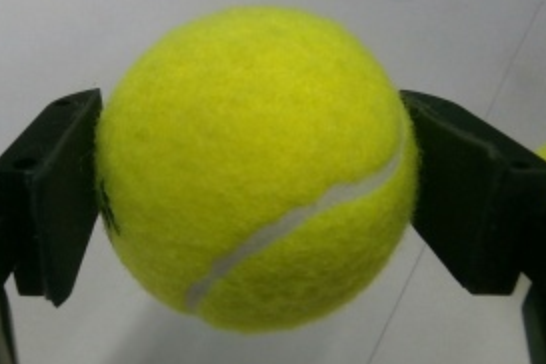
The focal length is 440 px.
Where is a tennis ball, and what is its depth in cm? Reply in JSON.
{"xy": [257, 149], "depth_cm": 5.7}
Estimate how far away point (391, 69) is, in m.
0.263
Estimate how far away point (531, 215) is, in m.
0.076
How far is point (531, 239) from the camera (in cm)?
7.6
